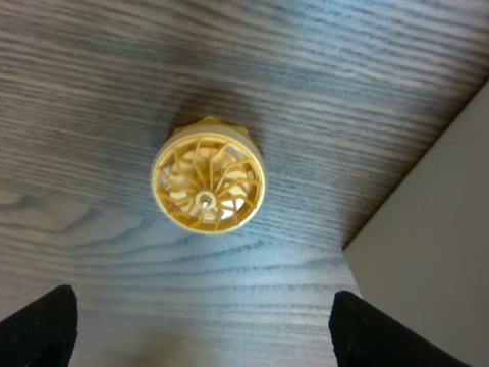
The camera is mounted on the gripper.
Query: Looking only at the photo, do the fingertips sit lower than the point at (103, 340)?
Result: no
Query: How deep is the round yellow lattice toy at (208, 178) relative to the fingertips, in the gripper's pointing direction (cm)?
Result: 5.8
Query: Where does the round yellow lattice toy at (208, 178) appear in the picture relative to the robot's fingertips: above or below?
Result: above
